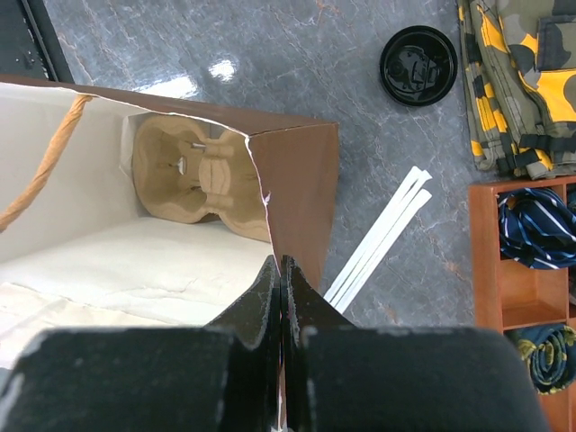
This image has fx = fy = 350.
**How wide is the black lid at pixel (418, 62) where the fingers would close on it? Answer in centimeters. Roughly is fine.**
9 cm

